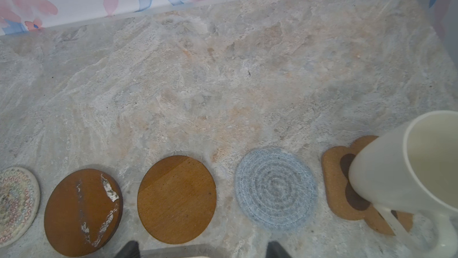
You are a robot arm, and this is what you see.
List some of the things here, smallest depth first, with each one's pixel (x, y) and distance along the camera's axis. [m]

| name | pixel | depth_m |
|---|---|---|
| brown flower-shaped coaster | [343, 201] | 0.249 |
| gray woven round coaster | [273, 188] | 0.260 |
| round wooden coaster | [176, 200] | 0.263 |
| round wooden coaster | [83, 211] | 0.270 |

